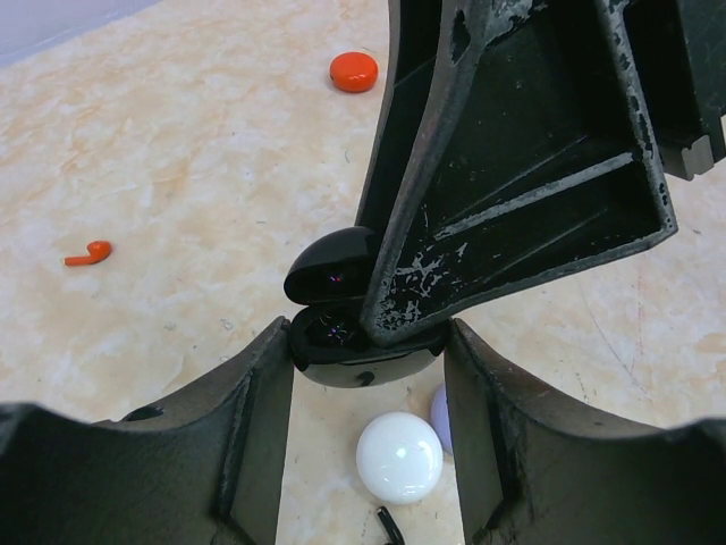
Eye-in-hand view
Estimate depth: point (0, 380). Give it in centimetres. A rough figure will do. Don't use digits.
twenty-eight centimetres
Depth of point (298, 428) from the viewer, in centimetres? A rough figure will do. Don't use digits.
twenty-seven centimetres
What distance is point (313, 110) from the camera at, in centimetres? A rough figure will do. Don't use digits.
forty-three centimetres
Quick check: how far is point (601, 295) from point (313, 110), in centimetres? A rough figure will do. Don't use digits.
thirty-one centimetres
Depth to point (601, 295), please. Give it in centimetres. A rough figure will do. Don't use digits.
thirty-three centimetres
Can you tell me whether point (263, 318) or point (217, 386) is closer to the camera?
point (217, 386)
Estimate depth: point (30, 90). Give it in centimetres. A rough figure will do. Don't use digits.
forty-three centimetres
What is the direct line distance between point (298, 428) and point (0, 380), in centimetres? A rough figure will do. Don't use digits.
nineteen centimetres
